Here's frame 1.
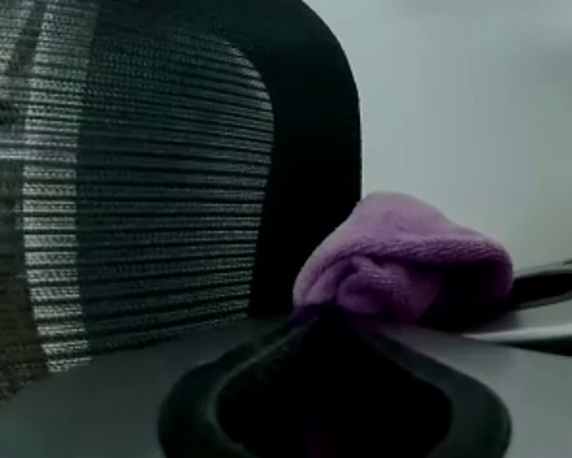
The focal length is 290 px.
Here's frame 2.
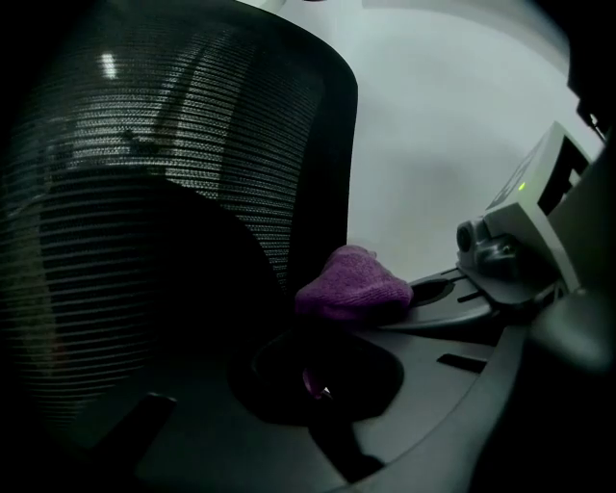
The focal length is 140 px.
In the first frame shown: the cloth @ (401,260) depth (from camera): 10.3 cm
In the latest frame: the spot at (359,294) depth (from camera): 9.5 cm
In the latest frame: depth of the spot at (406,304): 8.8 cm
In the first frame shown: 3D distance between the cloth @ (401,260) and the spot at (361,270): 1.6 cm
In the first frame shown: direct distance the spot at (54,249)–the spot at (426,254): 15.5 cm
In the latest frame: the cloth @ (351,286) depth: 9.9 cm
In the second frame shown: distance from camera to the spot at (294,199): 14.2 cm
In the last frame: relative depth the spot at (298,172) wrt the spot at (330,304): 4.9 cm
